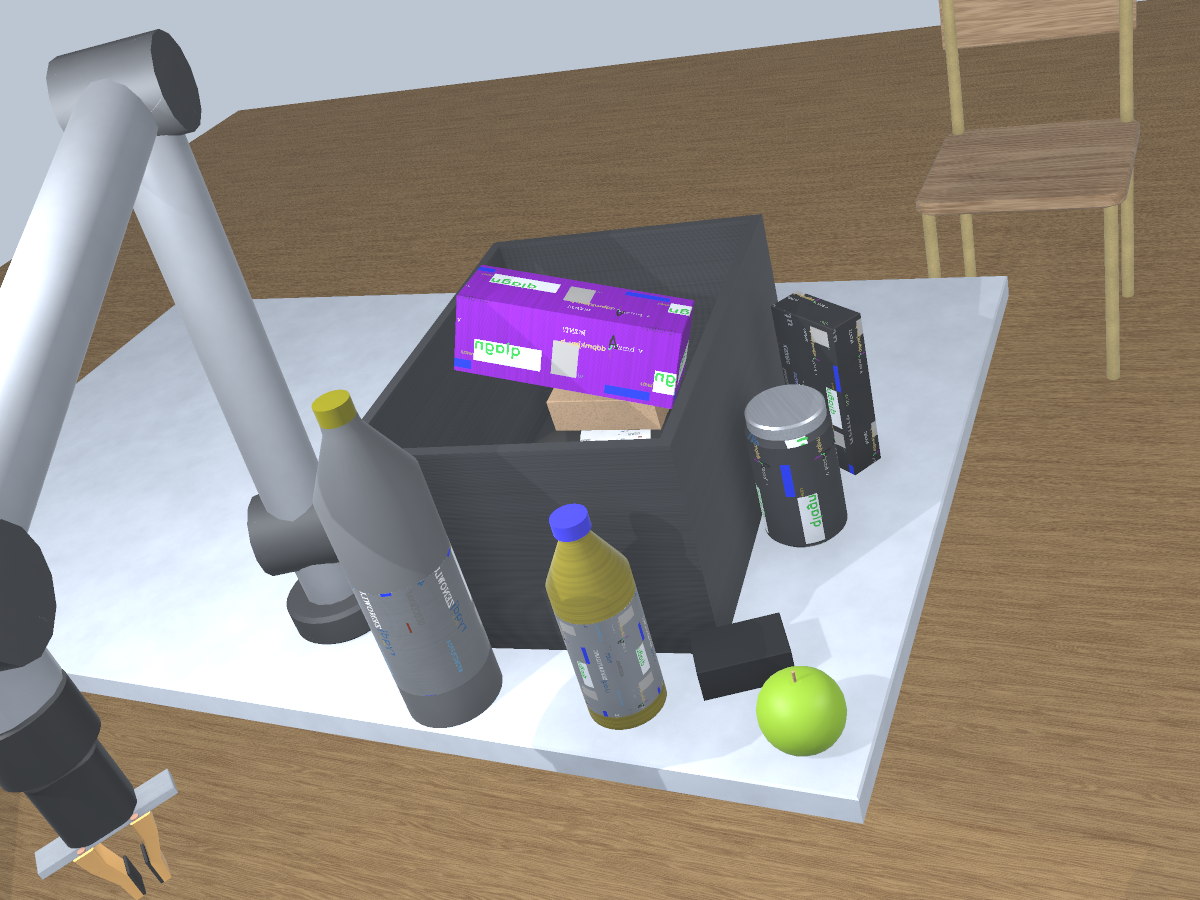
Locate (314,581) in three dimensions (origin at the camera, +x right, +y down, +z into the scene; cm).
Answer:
(-27.2, 12.5, 116.3)

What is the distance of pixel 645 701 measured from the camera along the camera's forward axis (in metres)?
0.988

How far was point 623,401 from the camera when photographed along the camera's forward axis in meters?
1.135

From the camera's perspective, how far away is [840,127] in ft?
14.608

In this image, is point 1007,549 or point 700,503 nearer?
point 700,503

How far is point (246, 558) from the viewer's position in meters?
1.345

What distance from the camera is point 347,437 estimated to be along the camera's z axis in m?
0.920

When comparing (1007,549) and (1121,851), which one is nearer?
(1121,851)

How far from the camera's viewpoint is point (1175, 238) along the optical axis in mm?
3234

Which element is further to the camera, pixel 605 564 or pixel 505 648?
pixel 505 648

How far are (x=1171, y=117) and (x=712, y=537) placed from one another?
11.444ft

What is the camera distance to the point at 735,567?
1087 mm

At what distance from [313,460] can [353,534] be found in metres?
0.213

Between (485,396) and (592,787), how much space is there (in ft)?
3.635

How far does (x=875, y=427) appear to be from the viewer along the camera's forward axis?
1193mm

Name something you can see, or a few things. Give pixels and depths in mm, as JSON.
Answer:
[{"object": "bottle", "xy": [402, 568], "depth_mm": 956}]

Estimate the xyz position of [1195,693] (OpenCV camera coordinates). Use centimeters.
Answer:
(98.7, 40.3, 201.9)

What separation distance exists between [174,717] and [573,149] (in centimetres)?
306.4
